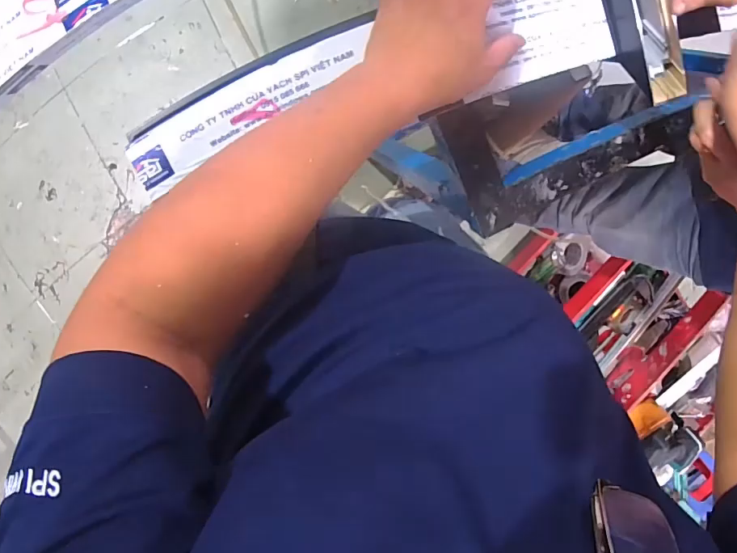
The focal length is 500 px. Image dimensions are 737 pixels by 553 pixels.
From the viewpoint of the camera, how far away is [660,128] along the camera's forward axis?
21.27 inches

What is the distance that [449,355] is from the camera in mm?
261

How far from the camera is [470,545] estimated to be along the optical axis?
0.163m

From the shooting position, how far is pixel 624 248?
84.7 centimetres

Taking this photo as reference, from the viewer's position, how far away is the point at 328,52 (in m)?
0.386

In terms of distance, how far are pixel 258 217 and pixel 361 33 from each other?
21.6 centimetres

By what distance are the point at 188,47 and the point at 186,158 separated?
35.17 inches

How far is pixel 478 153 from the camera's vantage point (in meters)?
0.508

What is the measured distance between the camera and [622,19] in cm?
39.8

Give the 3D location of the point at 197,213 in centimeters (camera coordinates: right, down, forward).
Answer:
(-9.2, -3.4, 25.3)

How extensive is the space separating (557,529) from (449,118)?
42.3 cm

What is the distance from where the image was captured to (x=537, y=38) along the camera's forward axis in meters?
0.411

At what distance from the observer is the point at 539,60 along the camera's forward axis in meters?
0.420

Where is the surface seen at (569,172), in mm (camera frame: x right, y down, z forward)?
(227, -126, 533)

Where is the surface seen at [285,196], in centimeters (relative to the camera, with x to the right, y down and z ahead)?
(-4.7, -4.5, 27.7)
